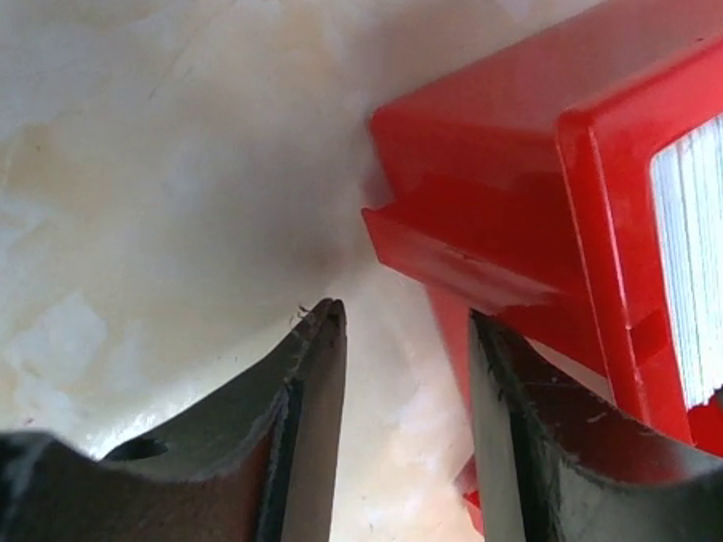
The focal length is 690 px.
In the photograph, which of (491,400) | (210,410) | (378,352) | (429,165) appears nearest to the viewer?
(210,410)

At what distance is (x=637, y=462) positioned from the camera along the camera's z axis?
0.231ft

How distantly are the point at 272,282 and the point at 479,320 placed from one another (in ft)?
0.156

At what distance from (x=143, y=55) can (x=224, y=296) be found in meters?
0.051

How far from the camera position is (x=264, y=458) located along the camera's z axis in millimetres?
76

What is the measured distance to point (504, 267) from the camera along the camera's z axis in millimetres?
118

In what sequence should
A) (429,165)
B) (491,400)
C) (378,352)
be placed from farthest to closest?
(378,352) → (429,165) → (491,400)

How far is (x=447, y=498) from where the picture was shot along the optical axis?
0.644ft

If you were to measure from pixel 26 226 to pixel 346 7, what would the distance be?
0.077 meters

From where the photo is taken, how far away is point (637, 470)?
6.8cm

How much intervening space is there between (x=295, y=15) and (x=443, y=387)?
102 millimetres

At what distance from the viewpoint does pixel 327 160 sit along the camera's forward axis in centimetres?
15.3

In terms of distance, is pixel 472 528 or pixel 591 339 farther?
pixel 472 528

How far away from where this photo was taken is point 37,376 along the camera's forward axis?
13.6 cm

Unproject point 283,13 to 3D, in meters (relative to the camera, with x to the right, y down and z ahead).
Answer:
(-0.016, -0.053, 0.140)

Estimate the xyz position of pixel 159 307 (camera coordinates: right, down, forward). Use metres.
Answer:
(-0.041, 0.007, 0.144)

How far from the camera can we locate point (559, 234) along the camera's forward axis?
0.108 m

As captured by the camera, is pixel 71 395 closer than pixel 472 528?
Yes

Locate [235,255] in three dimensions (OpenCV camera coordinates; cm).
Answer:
(-2.6, -0.4, 14.9)

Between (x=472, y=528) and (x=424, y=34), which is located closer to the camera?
(x=424, y=34)

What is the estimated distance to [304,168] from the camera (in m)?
0.151

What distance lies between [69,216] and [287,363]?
5.4 cm

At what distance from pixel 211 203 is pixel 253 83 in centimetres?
2.6
